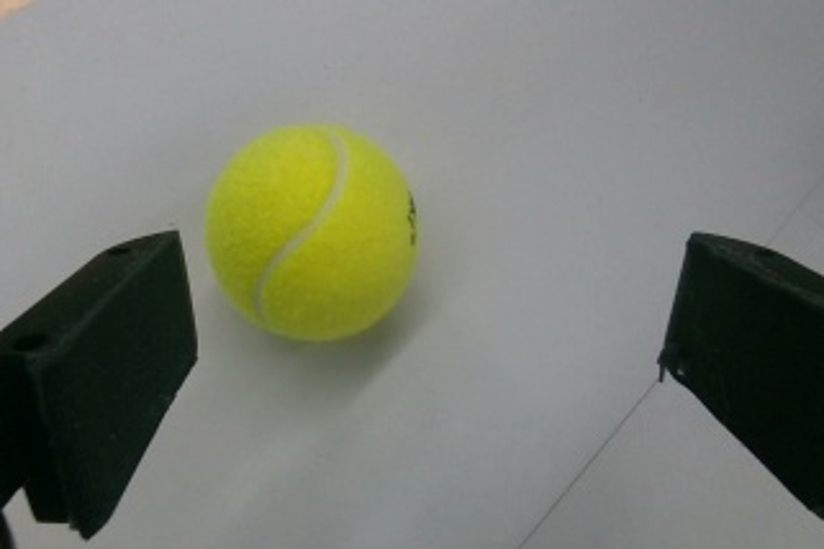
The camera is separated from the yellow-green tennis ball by 5.7 inches.
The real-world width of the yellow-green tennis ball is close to 2.4 inches.
